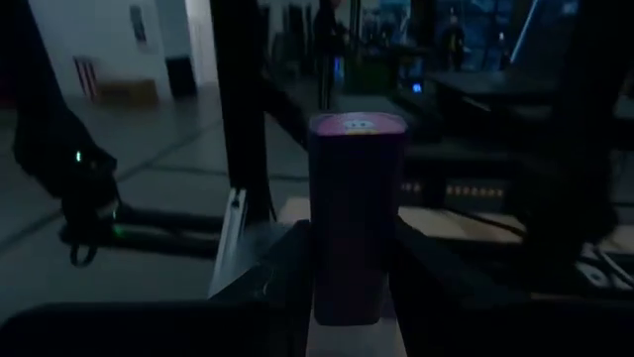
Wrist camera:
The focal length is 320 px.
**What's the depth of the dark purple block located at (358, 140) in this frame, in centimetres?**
8.0 centimetres

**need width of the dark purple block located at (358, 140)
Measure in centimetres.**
2.4 centimetres

